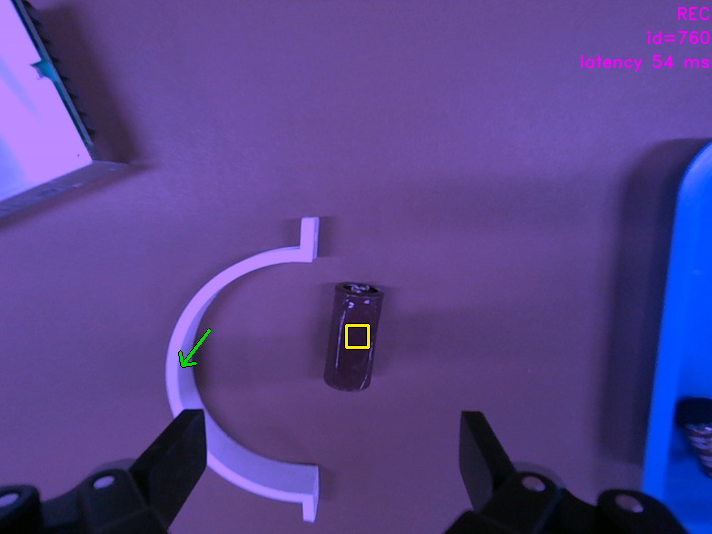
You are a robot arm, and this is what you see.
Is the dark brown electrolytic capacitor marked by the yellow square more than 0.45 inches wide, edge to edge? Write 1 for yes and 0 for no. 1
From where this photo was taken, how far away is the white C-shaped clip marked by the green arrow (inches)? 10 inches, roughly.
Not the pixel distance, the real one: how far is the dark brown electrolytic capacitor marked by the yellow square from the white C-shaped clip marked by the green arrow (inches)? They're about 4 inches apart.
